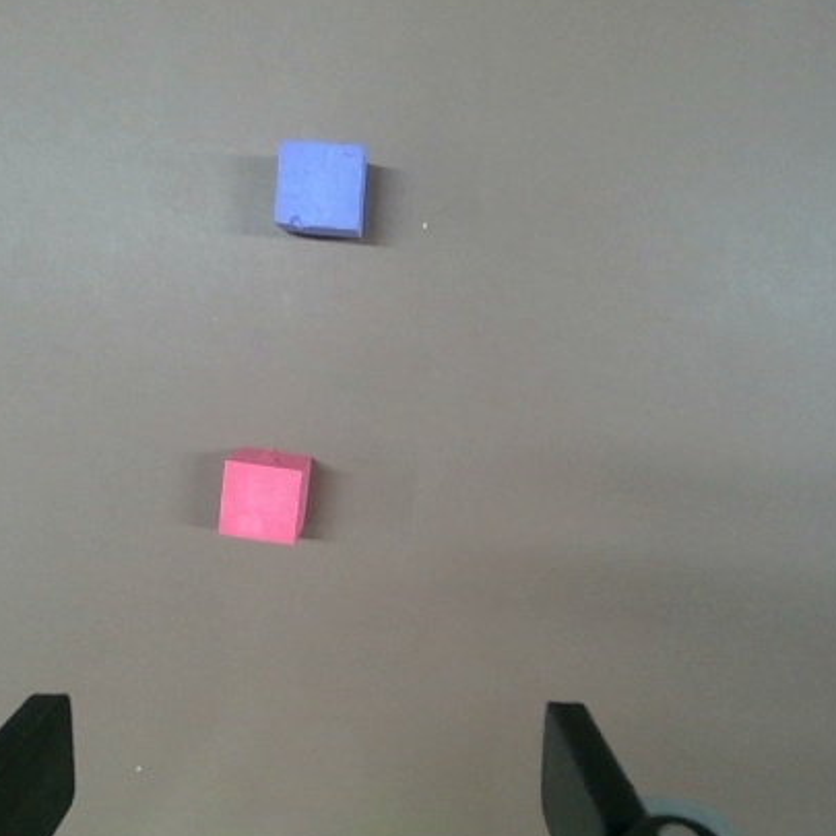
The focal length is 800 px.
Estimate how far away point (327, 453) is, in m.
0.662
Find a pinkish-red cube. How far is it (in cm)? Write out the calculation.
Pixel: (265, 498)
Endpoints: (222, 489), (307, 502)
Apparent span = sqrt((307 - 222)**2 + (502 - 489)**2) = 86 px
Physical span ~ 6.6 cm
Distance = focal length * physical span / apparent span = 800 * 6.6 / 86 = 61.4 cm
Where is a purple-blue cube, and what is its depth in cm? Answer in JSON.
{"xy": [320, 190], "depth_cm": 57.4}
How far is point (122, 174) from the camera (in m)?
0.635
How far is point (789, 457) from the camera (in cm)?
64.3
